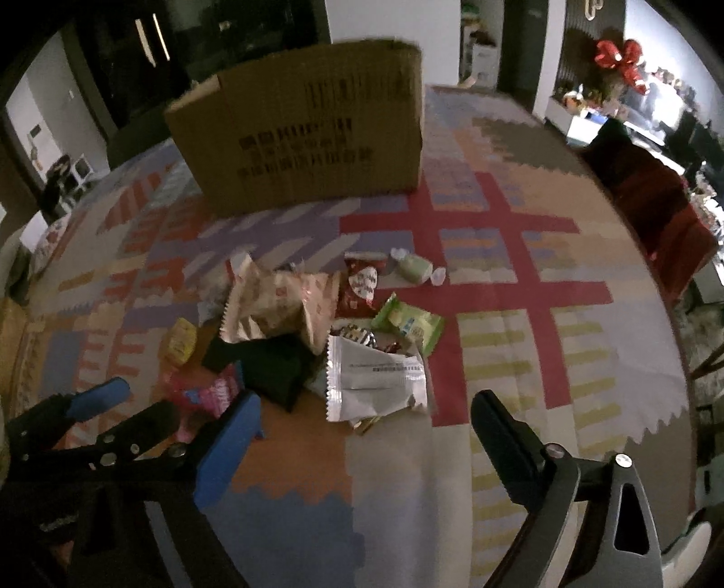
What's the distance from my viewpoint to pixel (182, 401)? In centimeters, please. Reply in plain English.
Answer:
Pixel (182, 401) appears at a camera distance of 15.6 cm.
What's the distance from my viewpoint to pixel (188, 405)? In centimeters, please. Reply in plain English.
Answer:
Pixel (188, 405) appears at a camera distance of 15.6 cm.
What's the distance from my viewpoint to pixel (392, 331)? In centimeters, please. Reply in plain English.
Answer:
Pixel (392, 331) appears at a camera distance of 19.5 cm.
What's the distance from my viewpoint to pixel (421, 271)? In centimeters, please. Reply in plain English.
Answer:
Pixel (421, 271) appears at a camera distance of 21.3 cm.
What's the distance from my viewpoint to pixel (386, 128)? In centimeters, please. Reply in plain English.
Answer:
Pixel (386, 128) appears at a camera distance of 20.2 cm.
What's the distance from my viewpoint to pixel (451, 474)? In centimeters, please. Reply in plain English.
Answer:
Pixel (451, 474) appears at a camera distance of 15.1 cm.
